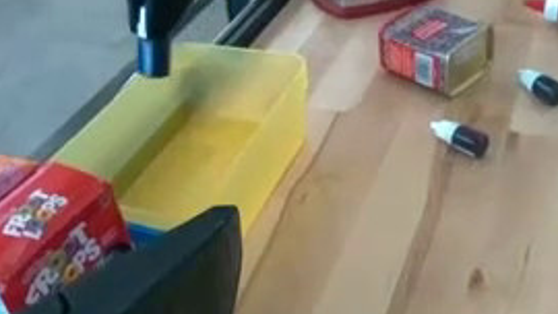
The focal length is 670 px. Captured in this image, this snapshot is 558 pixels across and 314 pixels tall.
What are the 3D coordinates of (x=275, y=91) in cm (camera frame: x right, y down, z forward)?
(-0.1, -4.7, 48.7)

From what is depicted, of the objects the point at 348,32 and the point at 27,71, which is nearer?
the point at 348,32

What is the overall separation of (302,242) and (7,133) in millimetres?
1678

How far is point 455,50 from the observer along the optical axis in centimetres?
47.7

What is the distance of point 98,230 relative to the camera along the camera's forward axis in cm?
35.6

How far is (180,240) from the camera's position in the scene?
0.314 feet

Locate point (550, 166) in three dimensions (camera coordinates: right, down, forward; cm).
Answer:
(17.8, 0.7, 41.9)

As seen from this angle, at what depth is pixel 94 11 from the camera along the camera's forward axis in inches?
91.80

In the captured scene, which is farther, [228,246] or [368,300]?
[368,300]

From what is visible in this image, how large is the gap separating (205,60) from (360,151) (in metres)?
0.14

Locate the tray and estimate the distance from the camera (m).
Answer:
(203, 124), 0.516 m

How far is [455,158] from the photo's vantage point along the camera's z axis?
1.451 feet

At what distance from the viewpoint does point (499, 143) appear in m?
0.44

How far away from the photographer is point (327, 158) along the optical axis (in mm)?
467

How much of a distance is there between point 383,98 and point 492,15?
137mm

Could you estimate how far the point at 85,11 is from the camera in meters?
2.34

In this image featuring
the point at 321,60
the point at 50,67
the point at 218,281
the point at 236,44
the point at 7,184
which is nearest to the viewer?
the point at 218,281

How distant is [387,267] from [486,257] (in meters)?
0.06
